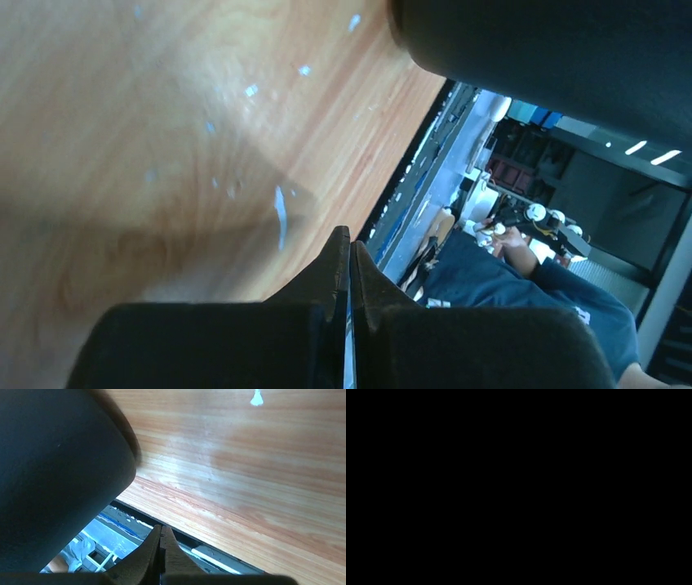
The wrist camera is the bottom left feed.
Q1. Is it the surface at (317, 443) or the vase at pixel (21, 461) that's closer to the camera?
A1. surface at (317, 443)

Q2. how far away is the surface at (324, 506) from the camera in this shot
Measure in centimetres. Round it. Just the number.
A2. 10

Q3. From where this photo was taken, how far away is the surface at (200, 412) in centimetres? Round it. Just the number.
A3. 10

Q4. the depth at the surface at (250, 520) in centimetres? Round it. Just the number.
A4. 14

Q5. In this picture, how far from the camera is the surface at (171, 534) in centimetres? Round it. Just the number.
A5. 13

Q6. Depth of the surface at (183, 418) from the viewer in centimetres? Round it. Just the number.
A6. 11

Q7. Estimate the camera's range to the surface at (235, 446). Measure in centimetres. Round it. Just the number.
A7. 10

